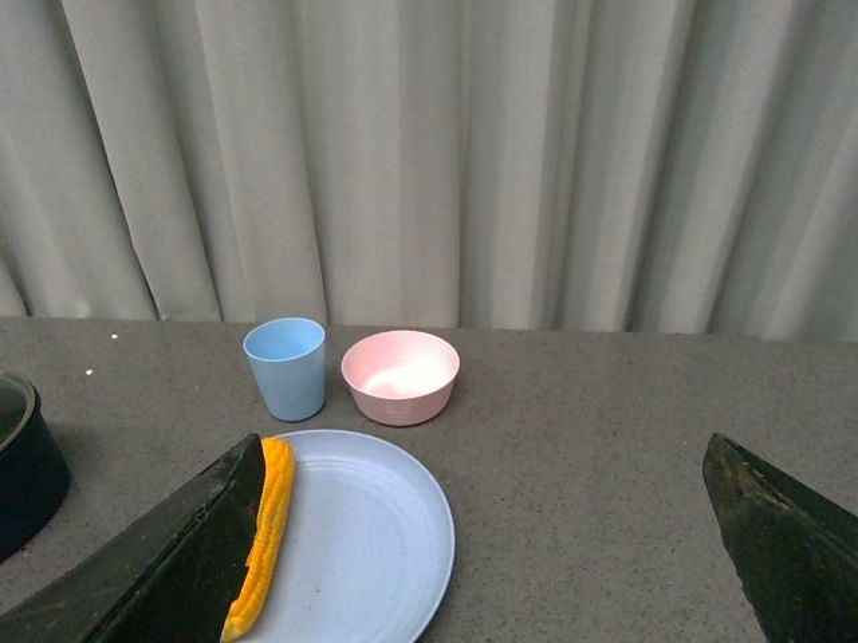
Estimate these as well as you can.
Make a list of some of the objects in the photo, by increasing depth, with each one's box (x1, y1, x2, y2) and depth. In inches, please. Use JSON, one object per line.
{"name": "white plate", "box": [243, 430, 454, 643], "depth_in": 15.5}
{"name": "black pot", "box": [0, 371, 71, 561], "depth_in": 16.2}
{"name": "blue cup", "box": [243, 317, 326, 422], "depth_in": 21.6}
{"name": "pink bowl", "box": [342, 330, 460, 426], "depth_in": 23.1}
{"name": "gray curtain", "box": [0, 0, 858, 340], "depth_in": 23.6}

